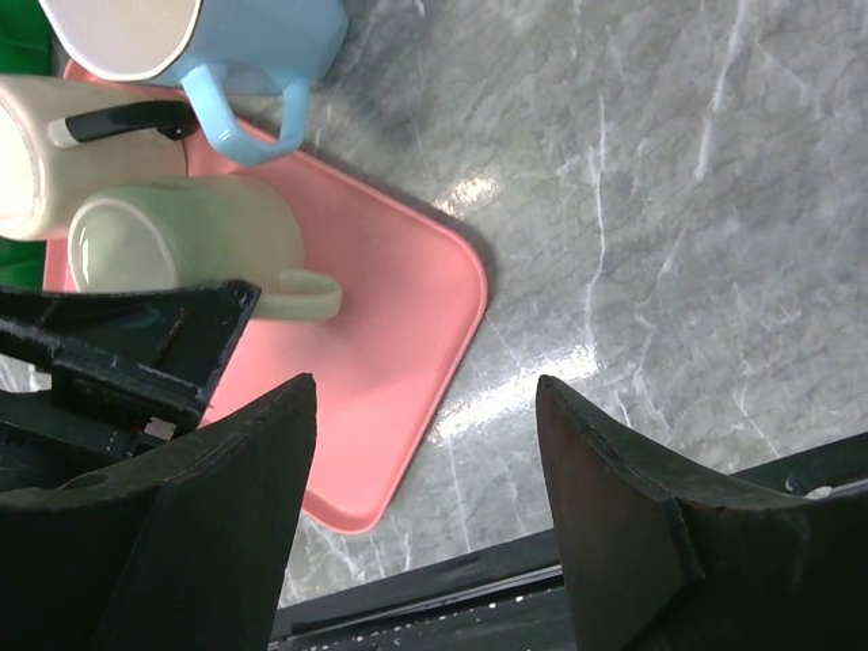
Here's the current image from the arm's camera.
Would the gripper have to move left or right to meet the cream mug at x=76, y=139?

left

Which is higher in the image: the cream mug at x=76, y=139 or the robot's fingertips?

the cream mug at x=76, y=139

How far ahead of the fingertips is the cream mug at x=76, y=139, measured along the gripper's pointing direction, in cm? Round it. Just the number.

15

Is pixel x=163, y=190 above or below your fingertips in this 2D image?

above

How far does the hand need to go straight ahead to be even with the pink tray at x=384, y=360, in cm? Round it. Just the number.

11

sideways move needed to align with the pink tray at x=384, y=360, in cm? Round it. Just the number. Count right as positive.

-3

